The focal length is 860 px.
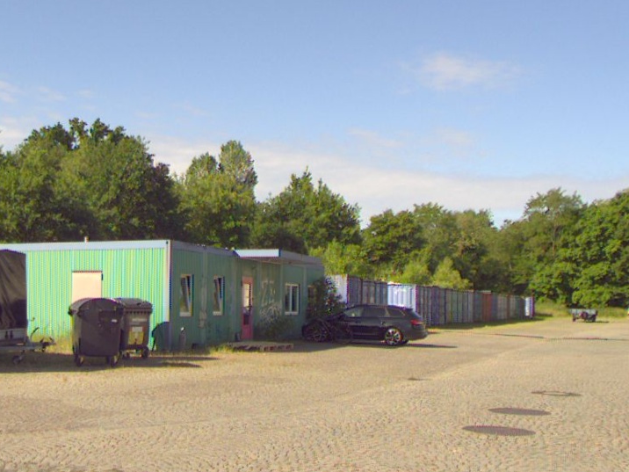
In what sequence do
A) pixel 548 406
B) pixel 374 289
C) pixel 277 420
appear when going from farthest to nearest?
pixel 374 289
pixel 548 406
pixel 277 420

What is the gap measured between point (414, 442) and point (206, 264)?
17386mm

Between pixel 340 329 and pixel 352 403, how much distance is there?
18.8 metres

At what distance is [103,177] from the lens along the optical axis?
62002 millimetres

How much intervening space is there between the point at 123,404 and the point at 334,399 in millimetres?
3463

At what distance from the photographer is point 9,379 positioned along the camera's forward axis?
13919mm

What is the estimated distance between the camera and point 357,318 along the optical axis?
32.6m

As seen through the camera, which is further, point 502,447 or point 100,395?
point 100,395

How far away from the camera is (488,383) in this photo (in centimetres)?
1644

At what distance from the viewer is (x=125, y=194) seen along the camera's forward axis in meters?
61.8

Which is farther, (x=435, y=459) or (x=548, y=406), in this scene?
(x=548, y=406)

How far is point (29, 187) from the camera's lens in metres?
49.8

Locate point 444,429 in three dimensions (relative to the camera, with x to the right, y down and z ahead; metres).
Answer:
(1.46, 2.19, 10.67)

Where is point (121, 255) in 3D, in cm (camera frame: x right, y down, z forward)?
(-545, 51, 2416)

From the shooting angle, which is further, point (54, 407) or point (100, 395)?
point (100, 395)

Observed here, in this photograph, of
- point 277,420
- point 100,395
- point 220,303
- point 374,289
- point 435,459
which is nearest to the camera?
point 435,459

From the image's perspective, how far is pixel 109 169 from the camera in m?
60.3

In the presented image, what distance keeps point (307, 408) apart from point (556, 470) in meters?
4.60

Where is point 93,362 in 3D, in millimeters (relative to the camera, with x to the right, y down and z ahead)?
(-4638, 2559, 17795)

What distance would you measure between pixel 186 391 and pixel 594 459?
617 centimetres

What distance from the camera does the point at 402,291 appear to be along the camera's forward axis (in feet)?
181

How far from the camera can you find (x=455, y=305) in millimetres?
70345

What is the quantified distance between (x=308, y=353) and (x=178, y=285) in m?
4.72
